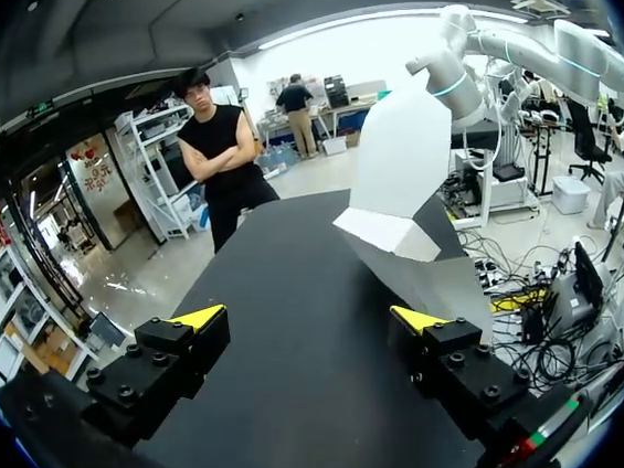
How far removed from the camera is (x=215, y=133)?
1199mm

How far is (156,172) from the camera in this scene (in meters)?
2.52

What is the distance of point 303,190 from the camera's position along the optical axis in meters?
3.02

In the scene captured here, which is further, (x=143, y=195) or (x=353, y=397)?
(x=143, y=195)

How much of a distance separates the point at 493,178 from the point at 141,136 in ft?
12.48

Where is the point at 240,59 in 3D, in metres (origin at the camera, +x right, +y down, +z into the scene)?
(-1.559, -3.805, 3.857)

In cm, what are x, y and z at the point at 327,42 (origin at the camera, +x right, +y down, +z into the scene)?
(32.2, -377.8, 346.0)

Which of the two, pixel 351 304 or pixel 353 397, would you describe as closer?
pixel 353 397

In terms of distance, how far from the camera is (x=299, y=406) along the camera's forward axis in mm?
273

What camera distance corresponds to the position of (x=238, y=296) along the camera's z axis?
517 millimetres

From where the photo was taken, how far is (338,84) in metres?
3.65

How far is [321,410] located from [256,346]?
17.7 cm

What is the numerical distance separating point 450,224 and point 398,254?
0.39m

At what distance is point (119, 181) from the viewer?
8.710 ft

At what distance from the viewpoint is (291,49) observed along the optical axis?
12.042 ft

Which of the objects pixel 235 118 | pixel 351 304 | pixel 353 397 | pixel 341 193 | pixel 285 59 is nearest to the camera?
pixel 353 397

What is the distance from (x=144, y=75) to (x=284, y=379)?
4.47 m

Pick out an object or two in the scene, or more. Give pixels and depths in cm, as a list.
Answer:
- dark table (286,410): 27.2 cm
